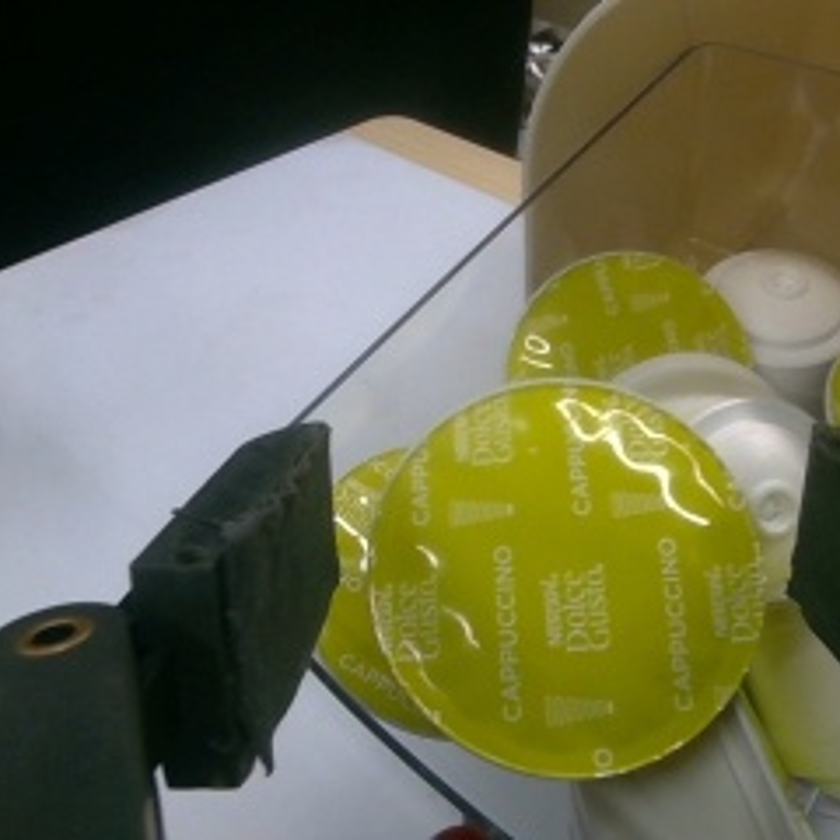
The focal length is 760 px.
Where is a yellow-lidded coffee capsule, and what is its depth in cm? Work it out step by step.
Pixel: (565, 568)
Edges: (565, 383), (565, 775)
Span in the image = 775 − 383 = 392 px
Real span ≈ 4.9 cm
Distance = focal length × real span ÷ span in the image = 760 × 4.9 ÷ 392 = 9.5 cm
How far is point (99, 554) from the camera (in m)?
0.285
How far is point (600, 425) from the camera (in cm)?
9.7
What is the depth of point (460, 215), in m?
0.466
